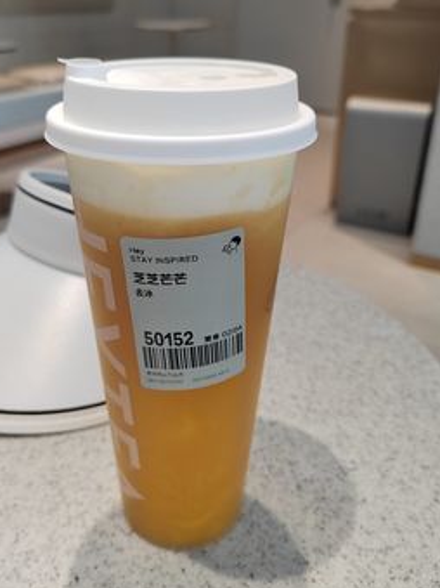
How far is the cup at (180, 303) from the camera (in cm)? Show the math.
Edge pixels: (180, 58), (180, 548)
Physical span: about 20.9 cm
Apparent span = 548 - 58 = 490 px
Focal length: about 540 px
Distance = focal length * physical span / apparent span = 540 * 20.9 / 490 = 23.0 cm
